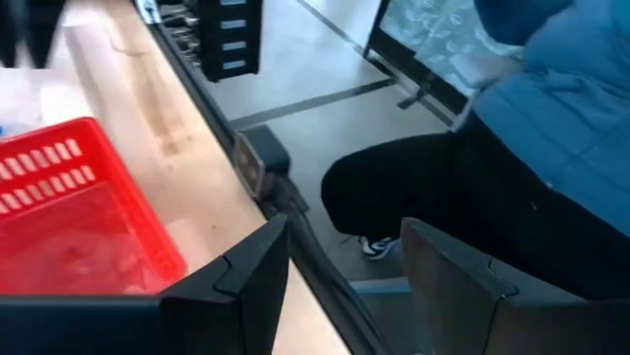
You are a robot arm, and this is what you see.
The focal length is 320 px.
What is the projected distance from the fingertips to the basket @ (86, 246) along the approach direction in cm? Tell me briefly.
About 10.2 cm, forward only.

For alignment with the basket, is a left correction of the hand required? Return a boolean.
true

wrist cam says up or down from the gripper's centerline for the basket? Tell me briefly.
Nudge it down.

